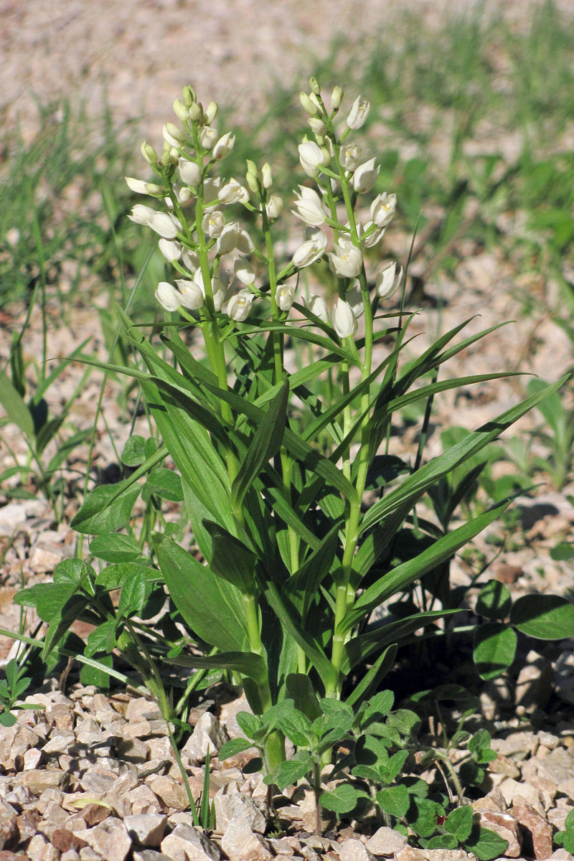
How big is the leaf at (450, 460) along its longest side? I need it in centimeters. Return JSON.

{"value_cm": 11.1}

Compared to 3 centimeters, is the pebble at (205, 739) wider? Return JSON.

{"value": false}

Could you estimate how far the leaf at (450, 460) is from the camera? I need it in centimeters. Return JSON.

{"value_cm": 51.2}

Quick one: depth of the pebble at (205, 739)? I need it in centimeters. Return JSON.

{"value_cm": 57.0}

